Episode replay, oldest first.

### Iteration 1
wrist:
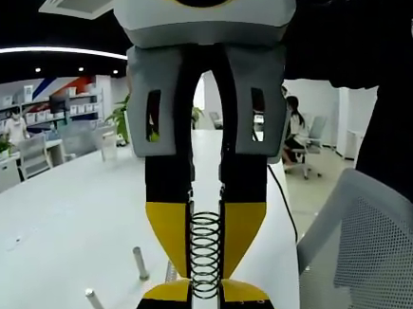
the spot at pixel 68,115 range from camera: 3520 mm
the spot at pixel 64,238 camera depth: 325 mm
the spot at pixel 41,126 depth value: 3672 mm

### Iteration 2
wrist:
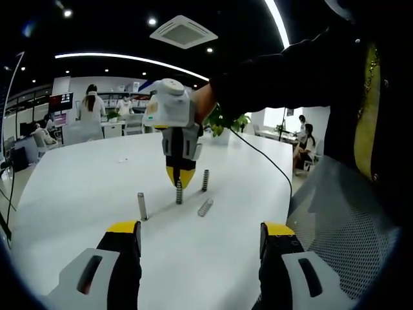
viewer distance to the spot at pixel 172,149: 262 mm
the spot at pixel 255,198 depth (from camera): 339 mm
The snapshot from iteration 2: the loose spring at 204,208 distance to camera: 278 mm
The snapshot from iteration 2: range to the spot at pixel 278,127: 3400 mm
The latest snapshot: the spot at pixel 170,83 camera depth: 167 mm
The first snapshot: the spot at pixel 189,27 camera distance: 78 mm
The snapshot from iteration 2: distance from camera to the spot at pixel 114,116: 2817 mm
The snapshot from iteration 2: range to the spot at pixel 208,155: 688 mm
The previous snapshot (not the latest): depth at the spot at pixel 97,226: 378 mm
